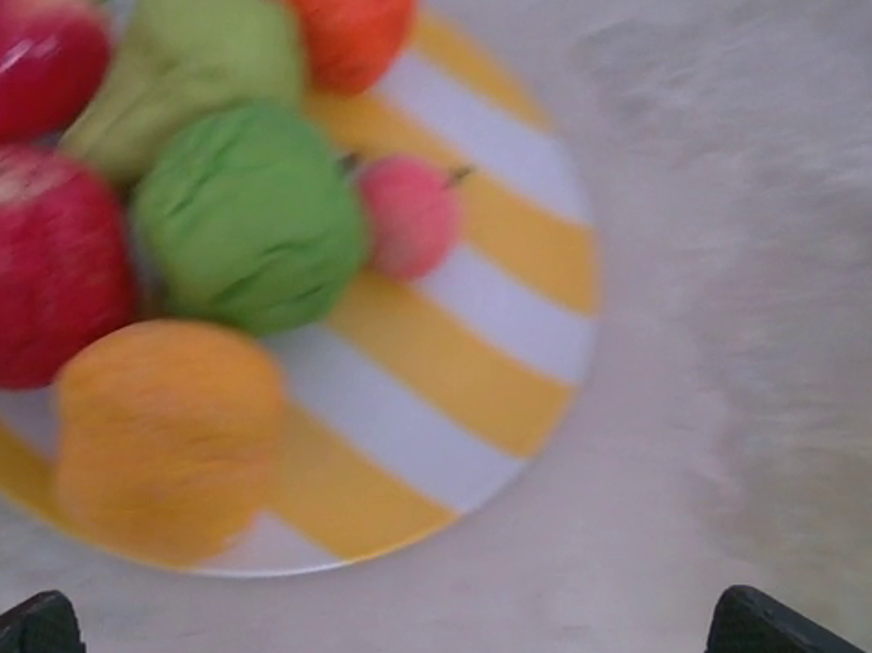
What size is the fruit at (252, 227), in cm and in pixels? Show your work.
Real size ≈ 6.5 cm
Opposite edges: (201, 121), (300, 325)
Apparent size = √((300 - 201)² + (325 - 121)²) = 227 px
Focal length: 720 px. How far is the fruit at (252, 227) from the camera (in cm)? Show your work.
Distance from the camera = focal length · real size / apparent size = 720 · 6.5 / 227 = 20.6 cm
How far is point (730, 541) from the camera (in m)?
0.26
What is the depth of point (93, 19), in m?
0.23
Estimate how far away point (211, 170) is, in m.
0.20
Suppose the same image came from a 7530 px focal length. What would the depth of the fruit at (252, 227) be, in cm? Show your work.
Distance from the camera = focal length · real size / apparent size = 7530 · 6.5 / 227 = 215.6 cm
